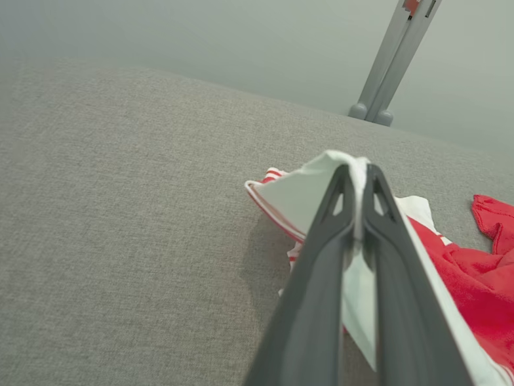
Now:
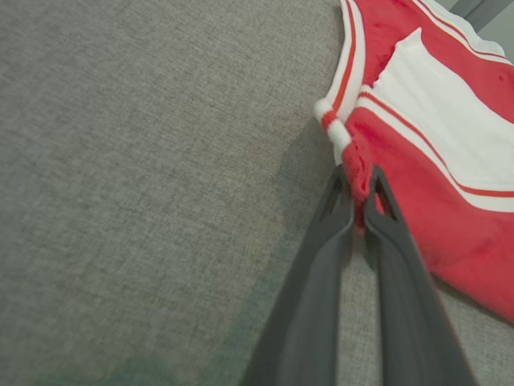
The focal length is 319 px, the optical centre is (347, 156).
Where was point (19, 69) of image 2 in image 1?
[36, 292]
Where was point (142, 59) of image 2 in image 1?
[103, 258]
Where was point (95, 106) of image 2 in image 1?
[81, 298]
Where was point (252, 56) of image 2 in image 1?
[172, 226]
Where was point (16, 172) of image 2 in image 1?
[46, 350]
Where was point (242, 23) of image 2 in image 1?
[163, 207]
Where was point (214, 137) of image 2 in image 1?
[153, 291]
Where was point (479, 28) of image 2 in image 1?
[390, 95]
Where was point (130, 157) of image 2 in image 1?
[105, 321]
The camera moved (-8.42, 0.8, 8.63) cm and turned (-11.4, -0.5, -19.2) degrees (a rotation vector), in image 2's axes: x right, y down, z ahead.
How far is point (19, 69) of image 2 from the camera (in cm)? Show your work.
Same point in image 1: (36, 292)
Lens distortion: too large to triangulate
Estimated depth: about 9.8 cm
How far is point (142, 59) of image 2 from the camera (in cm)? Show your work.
Same point in image 1: (103, 258)
Lens distortion: too large to triangulate
Estimated depth: about 12.0 cm
